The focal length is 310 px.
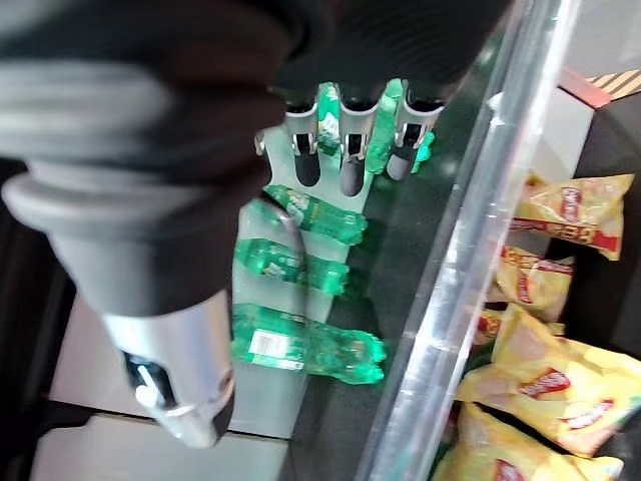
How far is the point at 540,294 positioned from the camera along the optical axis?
0.557 metres

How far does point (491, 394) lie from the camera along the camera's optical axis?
1.592 ft

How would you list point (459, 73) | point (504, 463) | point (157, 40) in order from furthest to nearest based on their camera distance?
1. point (504, 463)
2. point (459, 73)
3. point (157, 40)

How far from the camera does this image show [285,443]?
0.582 metres

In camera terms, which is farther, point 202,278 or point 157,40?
point 202,278

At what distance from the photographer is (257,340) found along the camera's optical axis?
13.97 inches

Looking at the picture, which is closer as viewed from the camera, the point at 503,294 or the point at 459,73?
the point at 459,73

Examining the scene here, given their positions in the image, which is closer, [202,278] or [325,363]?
[202,278]

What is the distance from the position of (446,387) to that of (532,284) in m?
0.381

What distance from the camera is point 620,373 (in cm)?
44.9

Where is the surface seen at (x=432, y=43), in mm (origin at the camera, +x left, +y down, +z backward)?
(-30, -50, -75)

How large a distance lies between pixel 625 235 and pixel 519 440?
0.395 m

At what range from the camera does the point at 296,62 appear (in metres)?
0.072

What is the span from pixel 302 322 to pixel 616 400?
0.461 metres

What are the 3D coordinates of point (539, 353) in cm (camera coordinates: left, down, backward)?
(-34.8, 14.6, -47.1)

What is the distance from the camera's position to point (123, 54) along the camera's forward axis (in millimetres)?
41

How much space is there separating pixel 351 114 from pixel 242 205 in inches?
4.19

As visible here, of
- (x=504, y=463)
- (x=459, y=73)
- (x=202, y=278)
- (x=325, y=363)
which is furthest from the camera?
(x=504, y=463)

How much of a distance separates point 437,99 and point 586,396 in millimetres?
543

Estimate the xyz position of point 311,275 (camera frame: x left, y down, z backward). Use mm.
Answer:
(-11, 32, -510)

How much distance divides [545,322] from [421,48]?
64.4cm

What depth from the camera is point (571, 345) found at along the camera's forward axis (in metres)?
0.485

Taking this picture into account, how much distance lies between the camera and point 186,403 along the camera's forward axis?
7.6 centimetres
